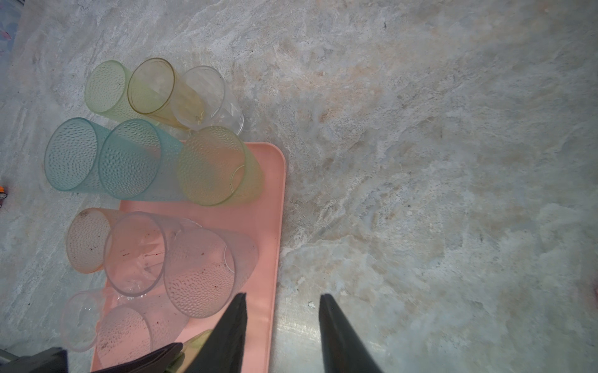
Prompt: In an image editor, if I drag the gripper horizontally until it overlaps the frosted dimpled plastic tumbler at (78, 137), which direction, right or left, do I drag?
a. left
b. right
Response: a

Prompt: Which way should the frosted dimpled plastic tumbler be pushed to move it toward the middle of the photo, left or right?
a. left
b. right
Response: b

